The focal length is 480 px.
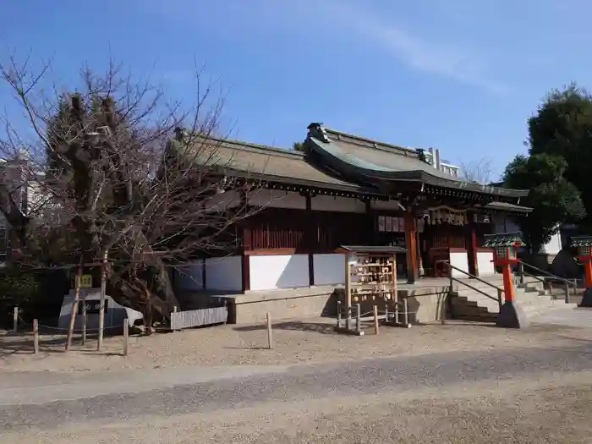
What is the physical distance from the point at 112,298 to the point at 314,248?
5943 mm

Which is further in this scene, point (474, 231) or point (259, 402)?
point (474, 231)

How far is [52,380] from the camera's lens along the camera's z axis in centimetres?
808

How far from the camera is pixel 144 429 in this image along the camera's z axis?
5414mm

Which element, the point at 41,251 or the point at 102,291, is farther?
the point at 41,251

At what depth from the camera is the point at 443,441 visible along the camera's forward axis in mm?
4828

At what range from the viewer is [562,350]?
372 inches

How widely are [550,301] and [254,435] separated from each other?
14209 millimetres

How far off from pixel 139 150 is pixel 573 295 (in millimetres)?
17585

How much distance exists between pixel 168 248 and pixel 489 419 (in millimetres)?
10806

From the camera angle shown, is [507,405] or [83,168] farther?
[83,168]

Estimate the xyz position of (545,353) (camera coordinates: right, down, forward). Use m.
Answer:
(4.80, 2.53, 9.14)

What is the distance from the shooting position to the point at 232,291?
13719 millimetres

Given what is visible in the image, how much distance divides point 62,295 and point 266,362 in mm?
10147

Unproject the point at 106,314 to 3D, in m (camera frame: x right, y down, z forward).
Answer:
(-5.30, 2.59, 13.35)

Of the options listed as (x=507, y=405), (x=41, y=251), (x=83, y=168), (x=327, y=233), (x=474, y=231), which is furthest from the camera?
(x=474, y=231)

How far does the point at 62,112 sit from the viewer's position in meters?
10.7

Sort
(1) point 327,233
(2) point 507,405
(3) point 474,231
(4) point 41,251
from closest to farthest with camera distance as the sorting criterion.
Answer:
(2) point 507,405
(4) point 41,251
(1) point 327,233
(3) point 474,231

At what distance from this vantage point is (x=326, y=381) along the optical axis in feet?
24.2

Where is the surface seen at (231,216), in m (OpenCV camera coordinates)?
(-1.81, -0.17, 13.32)

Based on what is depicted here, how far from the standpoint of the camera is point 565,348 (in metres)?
9.70

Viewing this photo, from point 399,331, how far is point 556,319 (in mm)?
5306

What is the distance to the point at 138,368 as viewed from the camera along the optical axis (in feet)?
28.7
